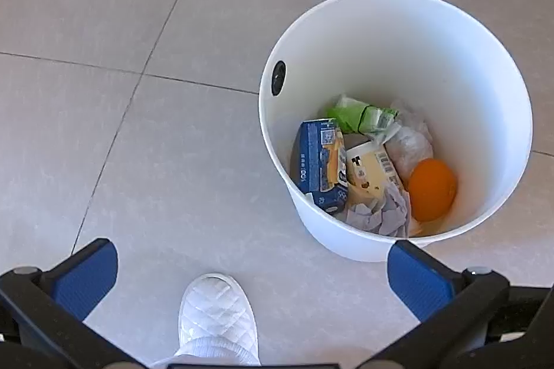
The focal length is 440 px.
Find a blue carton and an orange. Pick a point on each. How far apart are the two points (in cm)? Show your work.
Blue carton: at (321, 155), depth ≈ 50.0 cm
Orange: at (433, 184), depth ≈ 47.3 cm
Gap in the image plane ≈ 13.2 cm
Depth gap = 50.0 - 47.3 = 2.7 cm
Total distance = √(gap in the image plane² + depth gap²) = √(13.2² + 2.7²) = 13.5 cm
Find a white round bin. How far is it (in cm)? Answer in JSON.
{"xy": [377, 46], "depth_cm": 46.1}
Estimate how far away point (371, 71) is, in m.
0.497
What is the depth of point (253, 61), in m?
0.690
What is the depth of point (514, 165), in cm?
32.4
